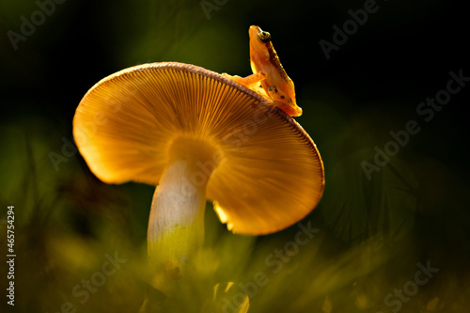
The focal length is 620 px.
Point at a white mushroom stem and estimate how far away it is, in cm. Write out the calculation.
Position in the image: (177, 218)
Endpoints: (164, 283), (188, 160)
Size in the image = sqrt((188 - 164)^2 + (283 - 160)^2) = 125 px
Real size ≈ 3.4 cm
Depth = focal length * real size / size in the image = 620 * 3.4 / 125 = 16.9 cm
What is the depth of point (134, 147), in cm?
19.5
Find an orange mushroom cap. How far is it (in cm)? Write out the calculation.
Position in the image: (205, 135)
Endpoints: (83, 98), (323, 186)
Size in the image = sqrt((323 - 83)^2 + (186 - 98)^2) = 256 px
Real size ≈ 7.6 cm
Depth = focal length * real size / size in the image = 620 * 7.6 / 256 = 18.4 cm
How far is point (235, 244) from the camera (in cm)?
12.5
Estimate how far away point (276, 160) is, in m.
0.186
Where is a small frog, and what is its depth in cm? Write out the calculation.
Position in the image: (268, 74)
Endpoints: (250, 26), (290, 116)
Size in the image = sqrt((290 - 250)^2 + (116 - 26)^2) = 98 px
Real size ≈ 2.7 cm
Depth = focal length * real size / size in the image = 620 * 2.7 / 98 = 17.1 cm
